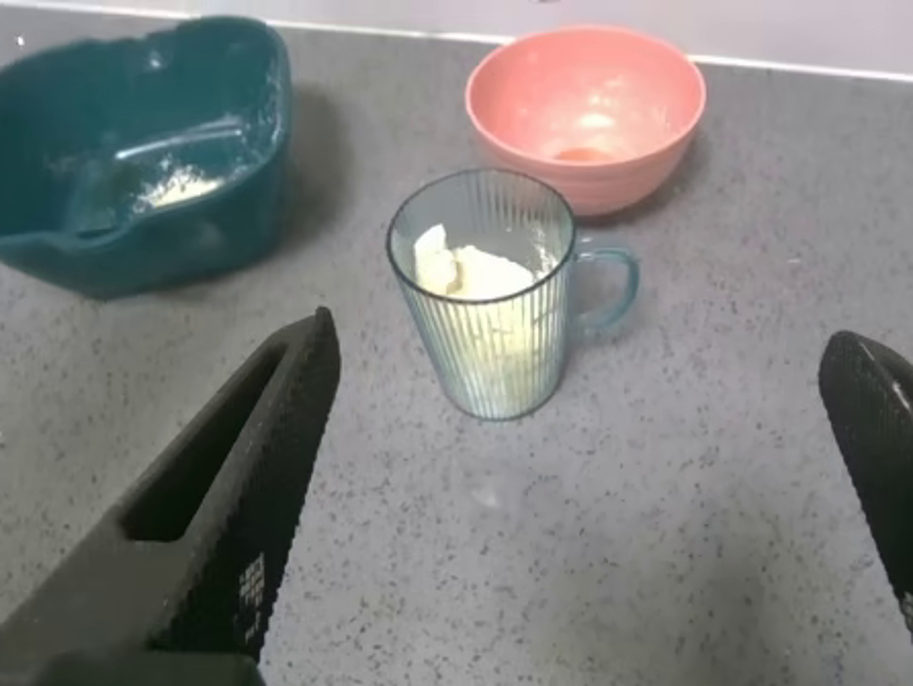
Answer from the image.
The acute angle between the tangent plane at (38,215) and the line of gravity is 22°.
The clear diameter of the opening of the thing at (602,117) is 13.7 centimeters.
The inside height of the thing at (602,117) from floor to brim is 6.3 centimeters.
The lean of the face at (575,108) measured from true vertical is 39°.
